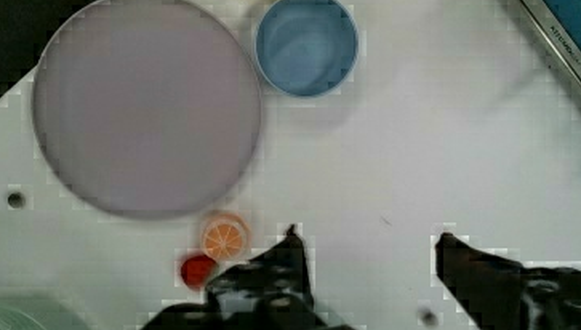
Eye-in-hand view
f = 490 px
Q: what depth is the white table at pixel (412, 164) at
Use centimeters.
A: The camera is 52.8cm from the white table at pixel (412, 164).
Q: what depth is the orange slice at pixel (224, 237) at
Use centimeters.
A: The camera is 51.3cm from the orange slice at pixel (224, 237).
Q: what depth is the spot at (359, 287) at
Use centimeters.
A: The camera is 52.1cm from the spot at (359, 287).
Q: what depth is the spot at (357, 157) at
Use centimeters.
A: The camera is 52.7cm from the spot at (357, 157).
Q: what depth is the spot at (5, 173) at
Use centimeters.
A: The camera is 52.5cm from the spot at (5, 173).
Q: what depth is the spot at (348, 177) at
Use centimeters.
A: The camera is 52.6cm from the spot at (348, 177).
